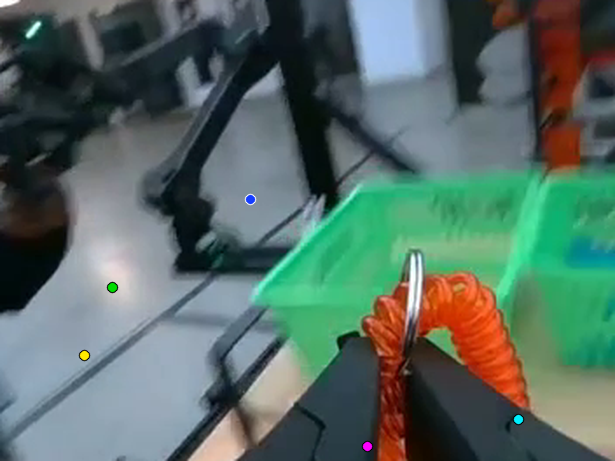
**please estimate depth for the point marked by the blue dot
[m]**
Approximately 3.73m.

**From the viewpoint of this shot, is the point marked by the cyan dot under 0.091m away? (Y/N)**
Y.

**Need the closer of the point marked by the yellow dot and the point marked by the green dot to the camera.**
The point marked by the yellow dot.

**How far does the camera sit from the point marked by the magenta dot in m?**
Approximately 0.06m.

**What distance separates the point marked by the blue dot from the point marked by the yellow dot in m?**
Approximately 1.62m.

